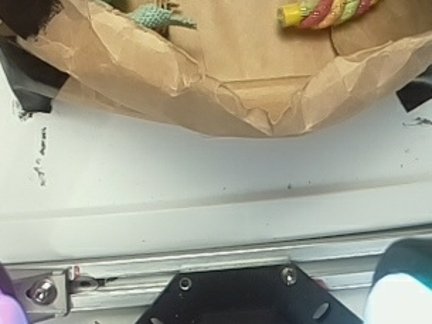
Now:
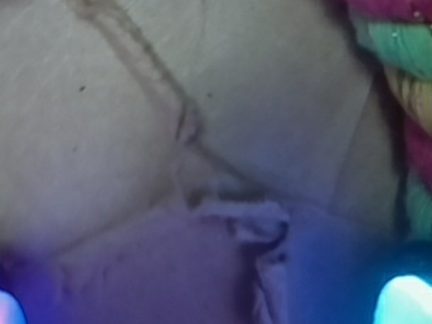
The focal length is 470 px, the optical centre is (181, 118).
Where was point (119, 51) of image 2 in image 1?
out of view
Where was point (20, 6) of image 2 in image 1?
out of view
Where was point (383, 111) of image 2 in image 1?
out of view
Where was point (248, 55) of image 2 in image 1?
out of view
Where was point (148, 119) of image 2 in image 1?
out of view
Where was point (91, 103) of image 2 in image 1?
out of view
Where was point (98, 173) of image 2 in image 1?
out of view
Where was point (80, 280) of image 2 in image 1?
out of view
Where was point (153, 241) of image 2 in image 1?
out of view
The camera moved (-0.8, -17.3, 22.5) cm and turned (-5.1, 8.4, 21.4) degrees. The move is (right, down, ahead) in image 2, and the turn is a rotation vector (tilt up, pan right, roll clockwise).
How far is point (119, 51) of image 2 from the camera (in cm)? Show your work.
In image 1: out of view, so can't triangulate
Estimated depth ≈ 6.6 cm
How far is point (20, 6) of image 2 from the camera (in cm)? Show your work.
In image 1: out of view, so can't triangulate
Estimated depth ≈ 6.5 cm
